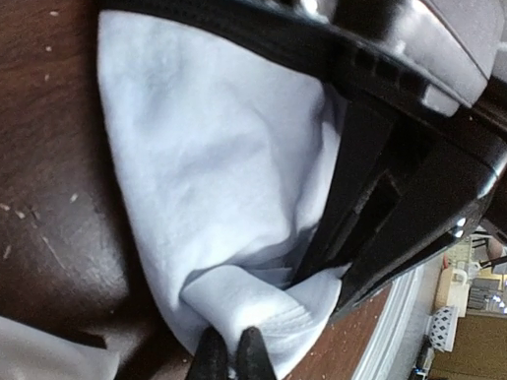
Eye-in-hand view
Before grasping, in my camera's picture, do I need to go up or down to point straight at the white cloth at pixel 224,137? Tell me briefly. Up, as the camera sees it.
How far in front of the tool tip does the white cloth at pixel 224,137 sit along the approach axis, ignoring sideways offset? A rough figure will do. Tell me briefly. About 30 millimeters, forward only.
